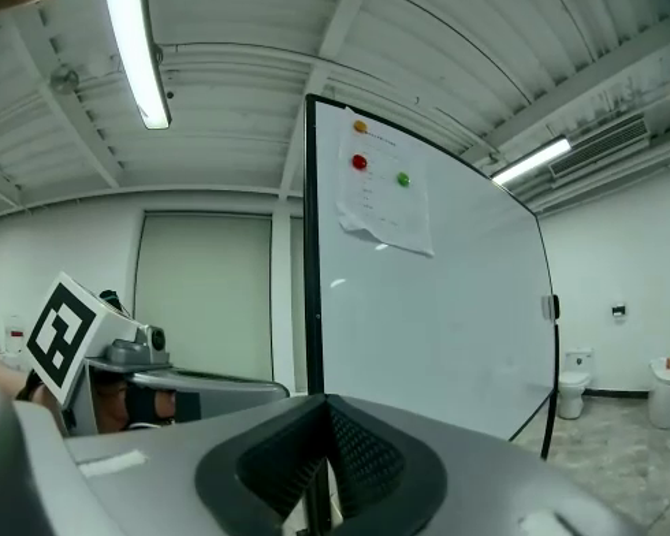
**Looking at this photo, what's the depth of the spot at pixel (x=151, y=275)?**
Roughly 6.6ft from the viewpoint.

**Is the spot at pixel (x=141, y=280) located more distant from the camera compared to the spot at pixel (x=326, y=322)?**
Yes

**What distance is the spot at pixel (x=428, y=387) from the camera at?**
Estimated at 1.1ft.

**Using depth, how far is the spot at pixel (x=326, y=322) from the spot at pixel (x=141, y=280)?**
~9.3ft

